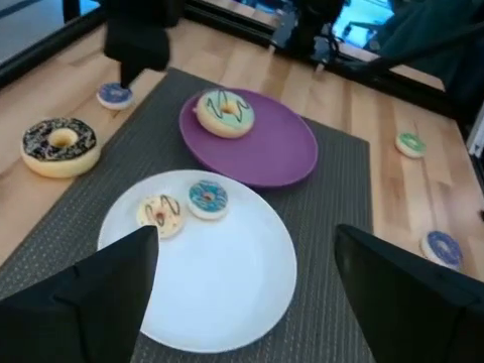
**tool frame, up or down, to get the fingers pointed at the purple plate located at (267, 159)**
down

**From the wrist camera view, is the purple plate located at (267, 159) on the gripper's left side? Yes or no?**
no

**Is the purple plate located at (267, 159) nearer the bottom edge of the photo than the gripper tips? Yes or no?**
no

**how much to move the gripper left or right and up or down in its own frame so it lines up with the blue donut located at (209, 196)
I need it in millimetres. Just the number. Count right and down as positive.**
(-22, 82)

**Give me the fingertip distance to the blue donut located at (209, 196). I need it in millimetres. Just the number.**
261

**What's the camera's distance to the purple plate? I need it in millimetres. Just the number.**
454

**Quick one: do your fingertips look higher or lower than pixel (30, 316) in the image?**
higher

